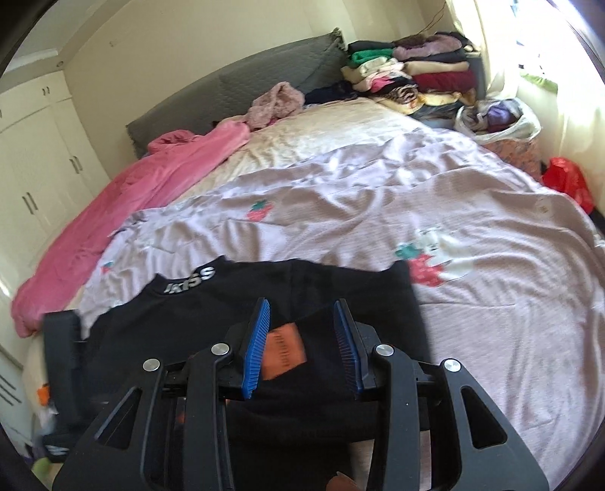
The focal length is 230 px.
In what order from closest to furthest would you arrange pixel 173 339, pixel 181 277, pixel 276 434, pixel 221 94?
1. pixel 276 434
2. pixel 173 339
3. pixel 181 277
4. pixel 221 94

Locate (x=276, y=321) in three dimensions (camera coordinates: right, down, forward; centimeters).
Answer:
(-2.5, 7.4, 22.5)

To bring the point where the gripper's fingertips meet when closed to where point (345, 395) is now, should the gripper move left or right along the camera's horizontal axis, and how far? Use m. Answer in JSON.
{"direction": "right", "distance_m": 0.033}

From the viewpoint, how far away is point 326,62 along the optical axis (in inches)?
55.74

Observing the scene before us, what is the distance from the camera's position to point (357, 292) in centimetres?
22.6

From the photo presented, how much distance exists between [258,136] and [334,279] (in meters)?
1.12

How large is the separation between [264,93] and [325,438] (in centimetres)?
202.3

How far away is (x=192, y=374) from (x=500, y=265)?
0.924 feet

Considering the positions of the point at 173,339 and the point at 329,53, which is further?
the point at 329,53

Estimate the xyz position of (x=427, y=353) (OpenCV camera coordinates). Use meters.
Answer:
(0.098, 0.082, 0.146)

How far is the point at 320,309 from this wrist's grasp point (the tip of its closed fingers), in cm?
9.8

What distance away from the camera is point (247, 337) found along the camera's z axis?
0.280 feet

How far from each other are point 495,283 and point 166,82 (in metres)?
2.60

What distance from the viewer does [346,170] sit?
17.94 inches

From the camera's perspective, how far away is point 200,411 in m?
0.05

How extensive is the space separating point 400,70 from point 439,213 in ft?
4.73

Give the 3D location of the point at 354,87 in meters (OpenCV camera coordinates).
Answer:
(0.394, -1.179, 1.375)

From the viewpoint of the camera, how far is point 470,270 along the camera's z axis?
19.7 centimetres

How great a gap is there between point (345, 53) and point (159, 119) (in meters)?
1.74

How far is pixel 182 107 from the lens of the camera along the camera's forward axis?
1590 mm

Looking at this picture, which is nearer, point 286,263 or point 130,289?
point 286,263

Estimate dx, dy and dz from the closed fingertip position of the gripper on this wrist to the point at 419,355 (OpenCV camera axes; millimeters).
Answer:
(88, 45, 17)

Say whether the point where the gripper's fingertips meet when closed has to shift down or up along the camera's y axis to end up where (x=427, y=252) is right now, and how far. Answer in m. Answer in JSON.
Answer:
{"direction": "up", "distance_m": 0.032}

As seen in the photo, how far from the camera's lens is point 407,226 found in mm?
275

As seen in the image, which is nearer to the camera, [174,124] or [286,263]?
[286,263]

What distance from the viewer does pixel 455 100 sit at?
1.03 m

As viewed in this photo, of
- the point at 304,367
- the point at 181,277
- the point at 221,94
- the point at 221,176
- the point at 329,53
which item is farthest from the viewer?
the point at 221,94
